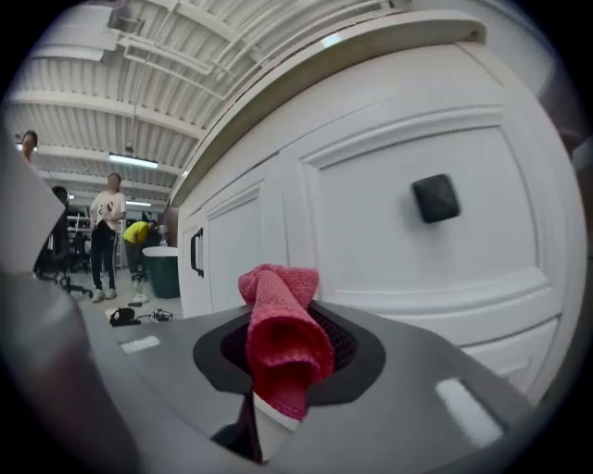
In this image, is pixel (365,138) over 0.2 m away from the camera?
No

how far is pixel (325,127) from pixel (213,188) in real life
0.291 m

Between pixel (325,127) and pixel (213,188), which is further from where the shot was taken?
Pixel (213,188)

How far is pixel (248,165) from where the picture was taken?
0.226 m

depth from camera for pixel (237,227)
0.238 m

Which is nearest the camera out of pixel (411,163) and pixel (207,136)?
Pixel (411,163)

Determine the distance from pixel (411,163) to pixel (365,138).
0.053 m

